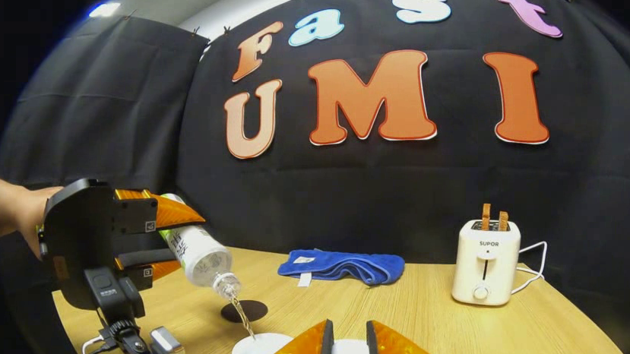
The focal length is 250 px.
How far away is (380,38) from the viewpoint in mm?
649

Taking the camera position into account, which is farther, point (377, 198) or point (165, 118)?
point (165, 118)

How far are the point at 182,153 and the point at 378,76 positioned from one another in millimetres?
974

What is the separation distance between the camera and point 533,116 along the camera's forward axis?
1.262 ft

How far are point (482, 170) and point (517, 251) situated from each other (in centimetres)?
26.6

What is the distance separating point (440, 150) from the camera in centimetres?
54.0

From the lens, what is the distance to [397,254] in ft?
2.019

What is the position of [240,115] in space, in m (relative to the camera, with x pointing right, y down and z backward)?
(-0.303, -0.287, -0.921)

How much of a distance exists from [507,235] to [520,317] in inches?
6.74

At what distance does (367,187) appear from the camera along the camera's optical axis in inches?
25.55

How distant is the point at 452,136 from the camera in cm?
52.0

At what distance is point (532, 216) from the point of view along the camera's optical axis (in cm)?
40.5

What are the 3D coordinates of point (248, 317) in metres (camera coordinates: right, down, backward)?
(-0.134, 0.282, -0.360)

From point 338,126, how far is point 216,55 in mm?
1048

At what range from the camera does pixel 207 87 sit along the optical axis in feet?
3.662

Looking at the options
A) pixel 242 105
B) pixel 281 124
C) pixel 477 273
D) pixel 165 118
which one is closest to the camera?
pixel 477 273

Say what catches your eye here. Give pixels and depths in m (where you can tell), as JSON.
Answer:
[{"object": "white toaster", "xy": [486, 263], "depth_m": 0.305}, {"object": "dark round coaster", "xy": [249, 308], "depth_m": 0.398}, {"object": "tilted bottle", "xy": [196, 251], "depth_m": 0.219}, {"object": "folded blue cloth", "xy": [342, 267], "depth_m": 0.559}, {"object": "wooden table", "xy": [542, 347]}]

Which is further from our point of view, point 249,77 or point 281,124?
point 249,77
